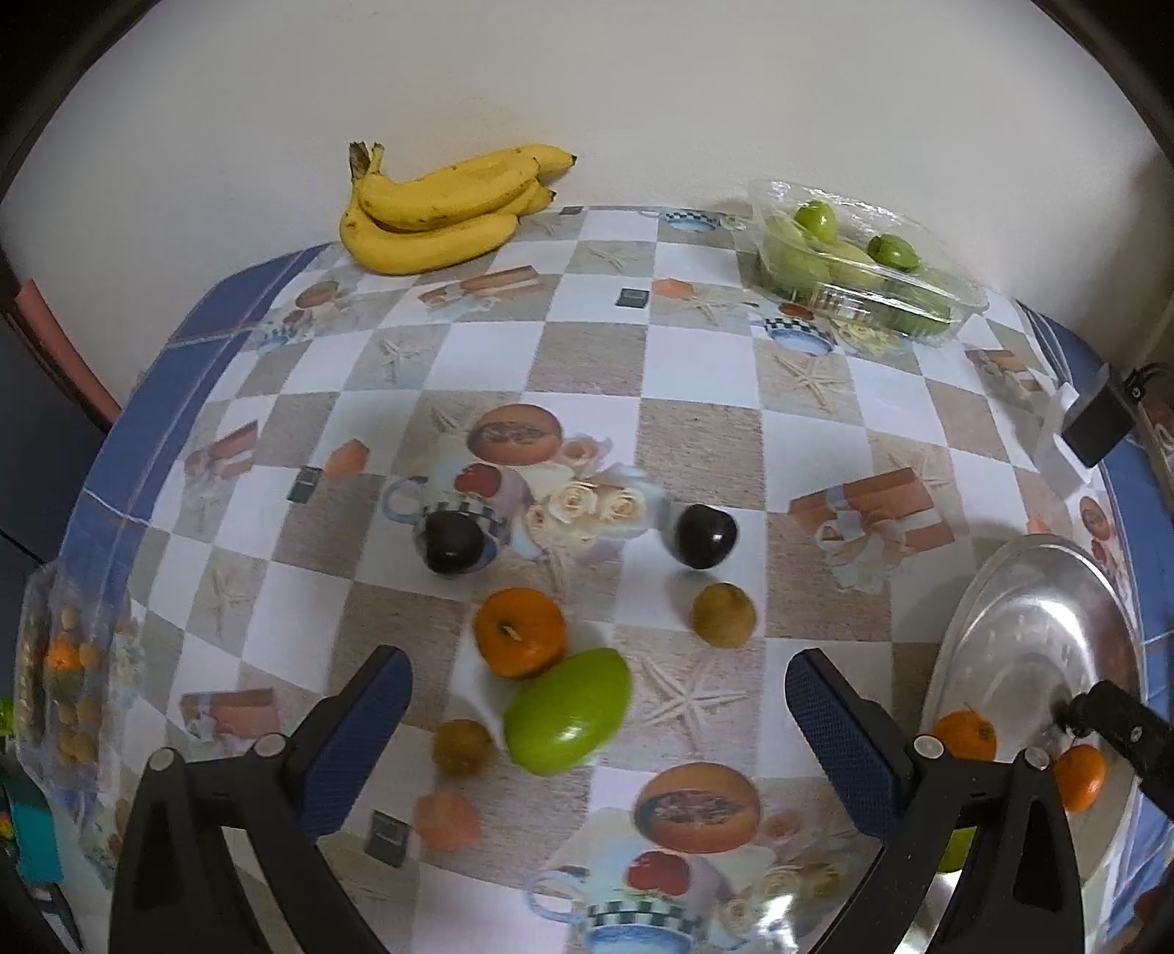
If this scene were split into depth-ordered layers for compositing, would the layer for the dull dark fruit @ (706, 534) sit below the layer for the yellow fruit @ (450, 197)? no
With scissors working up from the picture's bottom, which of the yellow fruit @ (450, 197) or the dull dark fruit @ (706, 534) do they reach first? the dull dark fruit
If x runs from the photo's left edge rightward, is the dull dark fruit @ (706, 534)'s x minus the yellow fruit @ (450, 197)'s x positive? yes
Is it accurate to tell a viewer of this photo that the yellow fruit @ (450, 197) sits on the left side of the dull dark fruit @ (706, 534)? yes
